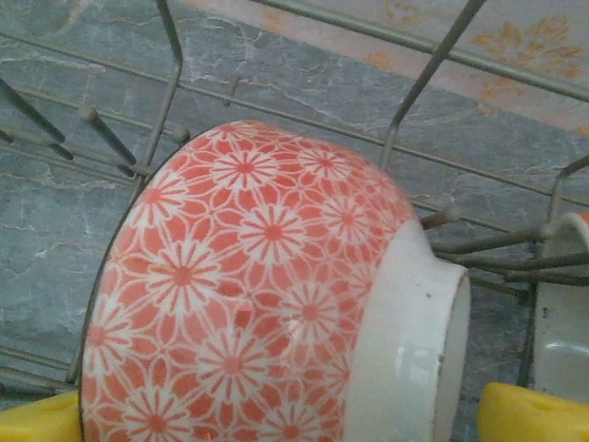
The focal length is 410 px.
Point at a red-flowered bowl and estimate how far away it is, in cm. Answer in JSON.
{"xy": [278, 319], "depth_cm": 6.9}
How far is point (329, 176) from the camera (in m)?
0.08
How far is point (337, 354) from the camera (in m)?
0.07
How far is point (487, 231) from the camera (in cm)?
24.1
